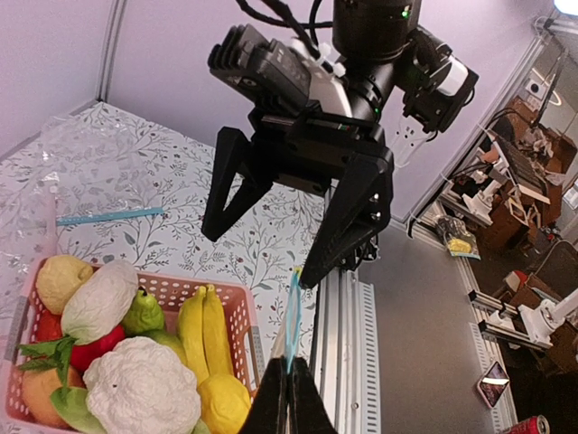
Are the camera and pixel (169,227) less than 300 mm apart? Return JSON. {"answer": false}
Please tell me the depth of pixel (240,15) as seen from the camera. (Unit: millimetres) Return JSON. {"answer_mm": 634}
Tell me the distance between the camera and pixel (124,48). (Unit: millimetres) Return JSON. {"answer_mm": 704}
Determine whether pixel (322,193) or pixel (262,290) is closer to the camera. Return JSON. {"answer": "pixel (322,193)"}
What depth does the camera see pixel (373,155) at (millimetres)? Return JSON. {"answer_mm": 164}
If I'm looking through this camera, how far away is pixel (356,359) (millimetres)? Return JSON. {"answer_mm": 486}
Kindly provide the distance between pixel (169,227) and pixel (373,155). (Unit: millimetres) Return JSON. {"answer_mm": 460}
Roughly how far is pixel (124,48) from pixel (356,359) in the actual scene (millimetres)? Return JSON. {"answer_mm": 949}
